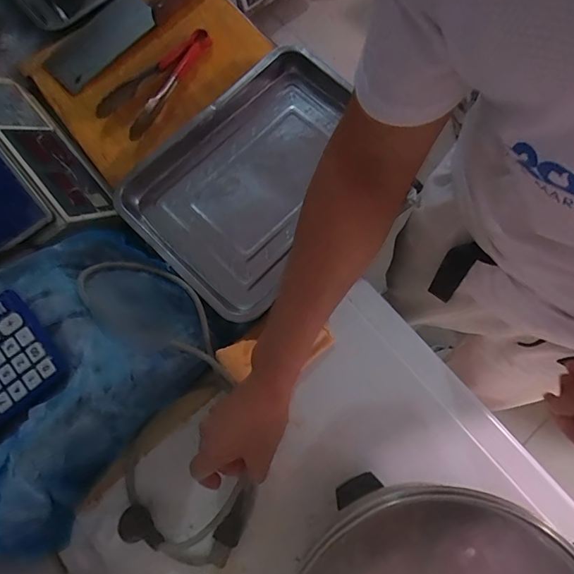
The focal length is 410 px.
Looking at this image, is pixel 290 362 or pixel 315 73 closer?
pixel 290 362

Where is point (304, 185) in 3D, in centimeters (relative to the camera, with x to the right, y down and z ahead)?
(2.7, -16.0, 64.1)

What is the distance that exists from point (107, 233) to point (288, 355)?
334mm

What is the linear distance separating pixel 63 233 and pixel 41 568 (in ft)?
1.339

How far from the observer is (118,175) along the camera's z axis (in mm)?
688

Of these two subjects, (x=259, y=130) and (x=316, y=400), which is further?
(x=259, y=130)

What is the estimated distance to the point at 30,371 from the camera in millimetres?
447

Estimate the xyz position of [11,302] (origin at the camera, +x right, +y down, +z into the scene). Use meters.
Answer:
(-0.297, 0.016, 0.464)

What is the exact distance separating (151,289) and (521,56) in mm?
474

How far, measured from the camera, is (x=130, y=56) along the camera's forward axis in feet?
2.362

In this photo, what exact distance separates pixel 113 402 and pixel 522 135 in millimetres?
439

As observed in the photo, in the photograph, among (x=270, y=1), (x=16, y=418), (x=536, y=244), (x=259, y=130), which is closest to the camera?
(x=536, y=244)

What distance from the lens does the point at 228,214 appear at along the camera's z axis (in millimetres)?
637

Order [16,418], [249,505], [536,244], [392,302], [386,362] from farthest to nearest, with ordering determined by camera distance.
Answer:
[392,302] → [386,362] → [249,505] → [16,418] → [536,244]

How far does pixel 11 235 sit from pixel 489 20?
624mm

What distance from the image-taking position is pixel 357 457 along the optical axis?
0.557m

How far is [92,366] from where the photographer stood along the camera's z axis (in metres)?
0.449

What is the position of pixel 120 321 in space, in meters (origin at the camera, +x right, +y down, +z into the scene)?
(-0.197, 0.041, 0.504)

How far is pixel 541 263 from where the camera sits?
0.357 m

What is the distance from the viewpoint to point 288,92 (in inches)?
26.97

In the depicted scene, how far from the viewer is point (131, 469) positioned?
0.564 metres

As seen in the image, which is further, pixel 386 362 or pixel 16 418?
pixel 386 362

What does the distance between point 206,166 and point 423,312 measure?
1.440 ft
